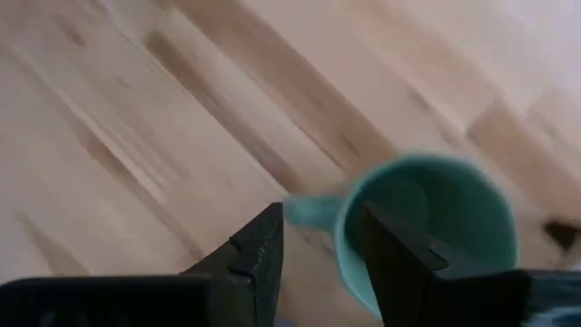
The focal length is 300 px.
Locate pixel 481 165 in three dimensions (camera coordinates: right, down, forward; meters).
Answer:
(0.147, 0.001, 0.231)

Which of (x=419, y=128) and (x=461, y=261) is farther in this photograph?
(x=419, y=128)

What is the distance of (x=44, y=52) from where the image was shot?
265 mm

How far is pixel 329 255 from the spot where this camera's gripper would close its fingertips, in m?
0.15

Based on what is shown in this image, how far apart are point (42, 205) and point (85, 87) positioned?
116 mm

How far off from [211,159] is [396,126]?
156 mm

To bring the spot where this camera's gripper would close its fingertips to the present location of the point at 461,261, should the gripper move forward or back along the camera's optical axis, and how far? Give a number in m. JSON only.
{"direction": "back", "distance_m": 0.046}

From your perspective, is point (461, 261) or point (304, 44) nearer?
point (461, 261)

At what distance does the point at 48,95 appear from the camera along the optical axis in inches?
10.42

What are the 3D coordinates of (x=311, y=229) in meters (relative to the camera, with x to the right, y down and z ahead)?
(0.013, 0.054, 0.244)

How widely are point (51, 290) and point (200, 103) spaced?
234 mm

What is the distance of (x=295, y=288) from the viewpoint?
247mm

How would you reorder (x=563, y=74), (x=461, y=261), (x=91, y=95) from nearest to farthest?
(x=461, y=261) < (x=563, y=74) < (x=91, y=95)

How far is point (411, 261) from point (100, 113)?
287 mm

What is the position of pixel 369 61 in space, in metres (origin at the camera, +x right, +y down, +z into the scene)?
(0.059, -0.083, 0.238)

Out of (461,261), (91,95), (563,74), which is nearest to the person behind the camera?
(461,261)

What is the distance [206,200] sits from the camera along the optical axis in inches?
9.96

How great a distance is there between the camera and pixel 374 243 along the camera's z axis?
88mm

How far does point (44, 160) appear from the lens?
0.27 metres

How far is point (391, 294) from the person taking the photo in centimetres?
7.8

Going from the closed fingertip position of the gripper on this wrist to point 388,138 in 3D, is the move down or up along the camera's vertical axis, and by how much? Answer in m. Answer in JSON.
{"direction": "up", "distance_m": 0.039}

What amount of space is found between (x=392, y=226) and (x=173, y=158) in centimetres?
21.9

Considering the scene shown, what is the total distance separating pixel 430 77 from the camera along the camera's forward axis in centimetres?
23.4

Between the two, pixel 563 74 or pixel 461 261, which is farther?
pixel 563 74

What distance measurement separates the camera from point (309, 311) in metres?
0.25

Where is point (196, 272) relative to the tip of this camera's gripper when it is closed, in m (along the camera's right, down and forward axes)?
(-0.030, 0.003, -0.051)

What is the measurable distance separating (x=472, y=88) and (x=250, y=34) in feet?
0.61
